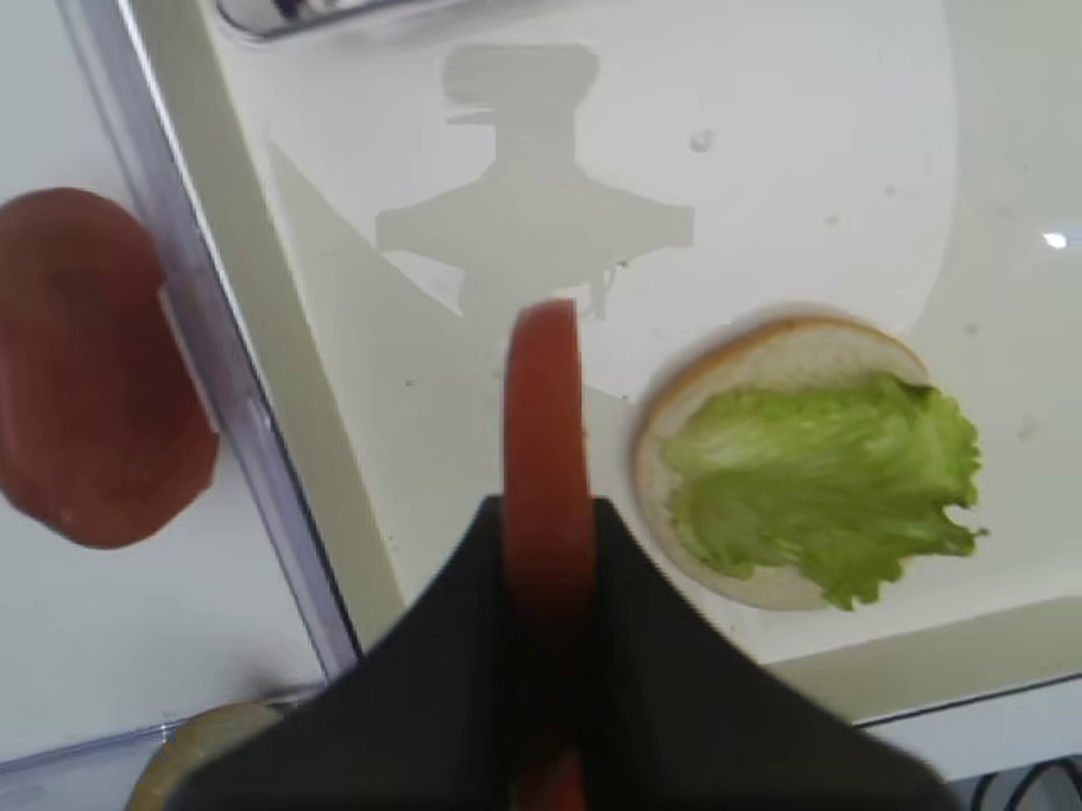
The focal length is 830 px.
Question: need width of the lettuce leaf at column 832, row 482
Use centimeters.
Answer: Roughly 8cm.

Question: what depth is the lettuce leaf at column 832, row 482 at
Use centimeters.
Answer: I'd say 23cm.

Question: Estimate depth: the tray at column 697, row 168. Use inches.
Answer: About 9in from the camera.

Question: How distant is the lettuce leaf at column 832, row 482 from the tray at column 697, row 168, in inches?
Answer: Just about 4in.

